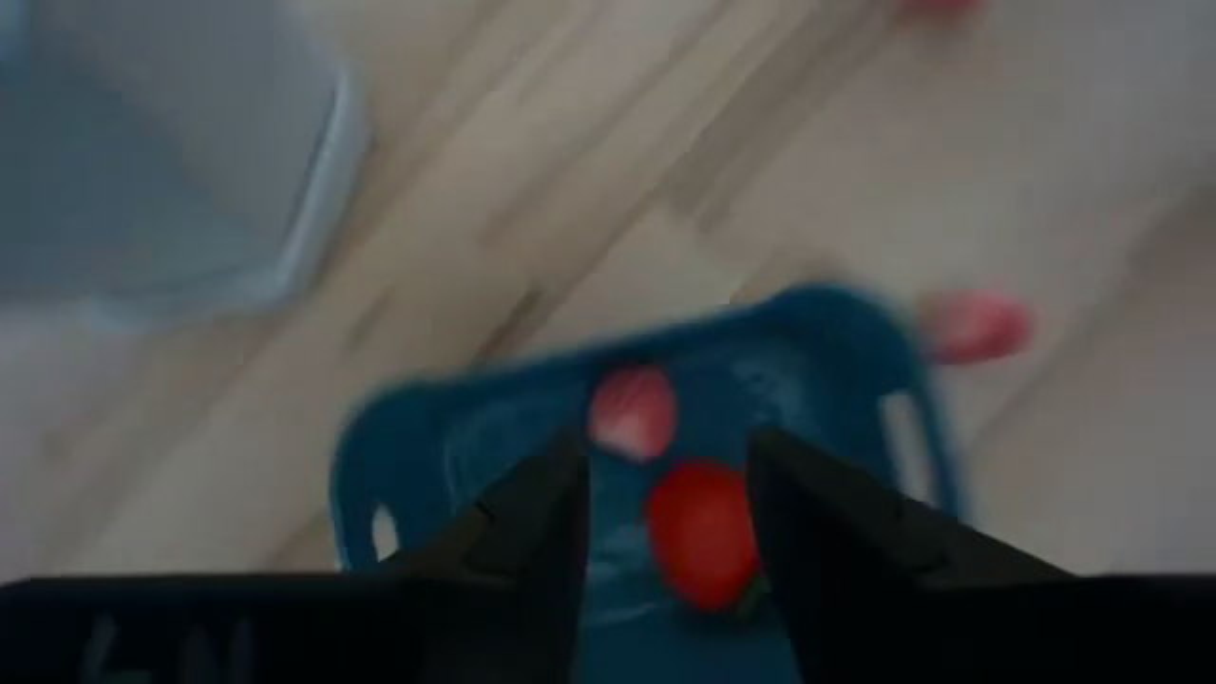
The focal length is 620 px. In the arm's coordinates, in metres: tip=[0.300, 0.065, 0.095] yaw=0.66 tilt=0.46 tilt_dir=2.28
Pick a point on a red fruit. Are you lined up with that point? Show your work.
Red fruit: at (698, 513)
Where the gripper would land: (653, 437)
Offset right in the image: about 0.013 m
Offset up in the image: about -0.023 m
Image right, in the arm's axes = (cos(yaw), sin(yaw)) = (cos(0.66), sin(0.66)) = (0.790, 0.613)
Image up, in the arm's axes = (-sin(yaw), cos(yaw)) = (-0.613, 0.790)
Move = offset right * image right + offset up * image up = 0.013 * (0.790, 0.613) + (-0.023) * (-0.613, 0.790) = (0.024, -0.010) m
New position = tip + move = (0.300, 0.065) + (0.024, -0.010) = (0.324, 0.055) m
Distance to move = sqrt(0.024^2 + (-0.010)^2) = 0.026 m
Lined up (within 0.02 m)? 0.026 >= 0.02, so no
